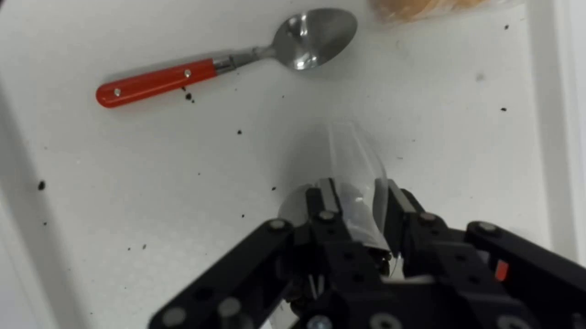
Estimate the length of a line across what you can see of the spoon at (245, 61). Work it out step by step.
True size ≈ 18.6 cm
Edges: (116, 107), (357, 22)
Size in the image = √((357 − 116)² + (107 − 22)²) = 256 px
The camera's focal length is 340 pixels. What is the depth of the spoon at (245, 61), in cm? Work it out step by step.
Distance = focal length × true size / size in the image = 340 × 18.6 / 256 = 24.7 cm
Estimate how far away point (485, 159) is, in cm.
30.0
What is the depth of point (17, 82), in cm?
23.5
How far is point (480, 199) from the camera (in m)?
0.30
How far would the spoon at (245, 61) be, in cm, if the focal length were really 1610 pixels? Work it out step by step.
Distance = focal length × true size / size in the image = 1610 × 18.6 / 256 = 117.0 cm
